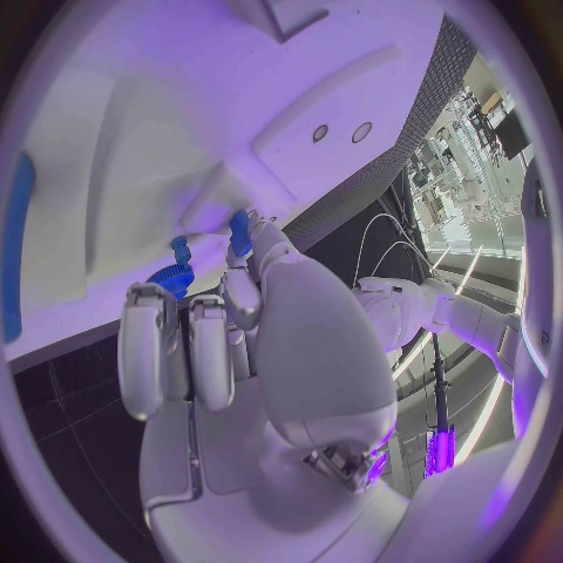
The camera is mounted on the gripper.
Question: Can you tell me whether the spot at x=256, y=177 or the spot at x=195, y=287 is closer to the camera?
Answer: the spot at x=256, y=177

Question: Not the pixel distance, the real one: how far is the blue peg @ x=239, y=230 from the spot at x=256, y=177?
Answer: 36 mm

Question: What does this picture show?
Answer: A fisheye view from a robot's wrist shows its pale mechanical hand near small blue parts on a white surface, with a bright room in the background.

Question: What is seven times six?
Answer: Forty-two

Question: How far off is the blue peg @ x=239, y=230 from whoever took this picture?
Answer: 123 mm

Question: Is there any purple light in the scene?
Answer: Yes, there is.

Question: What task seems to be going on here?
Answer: The robot seems to be handling small blue parts.

